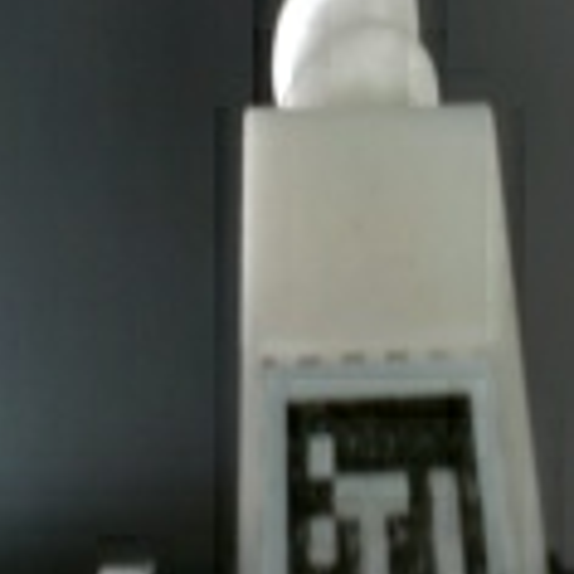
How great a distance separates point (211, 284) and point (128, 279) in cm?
1.9

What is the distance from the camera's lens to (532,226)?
0.606 ft

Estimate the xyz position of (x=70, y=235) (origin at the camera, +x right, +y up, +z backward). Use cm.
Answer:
(-4.9, 0.7, -17.9)

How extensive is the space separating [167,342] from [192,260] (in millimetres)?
13

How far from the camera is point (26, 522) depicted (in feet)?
0.625

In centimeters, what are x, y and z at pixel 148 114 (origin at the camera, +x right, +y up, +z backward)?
(-3.1, 2.2, -17.5)

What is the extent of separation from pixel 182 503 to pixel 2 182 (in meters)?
0.059

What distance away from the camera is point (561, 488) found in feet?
0.645

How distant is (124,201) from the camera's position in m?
0.178

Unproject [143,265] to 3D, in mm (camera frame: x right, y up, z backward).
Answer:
(-33, 3, -181)

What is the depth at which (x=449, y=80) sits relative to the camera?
0.583ft

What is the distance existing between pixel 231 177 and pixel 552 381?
0.281 feet

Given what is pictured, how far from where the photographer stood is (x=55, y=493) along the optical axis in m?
0.190

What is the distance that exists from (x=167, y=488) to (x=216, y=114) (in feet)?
0.175

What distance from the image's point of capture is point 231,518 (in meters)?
0.193

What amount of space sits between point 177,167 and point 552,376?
0.097 m

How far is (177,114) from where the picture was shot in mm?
176

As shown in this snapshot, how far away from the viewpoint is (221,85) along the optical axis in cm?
17.5
